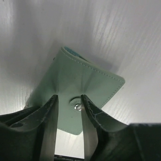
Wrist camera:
To line up with the card holder at (87, 77), the gripper must shift right.
The axial distance from the jaws to the card holder at (87, 77) is 0.013 m.
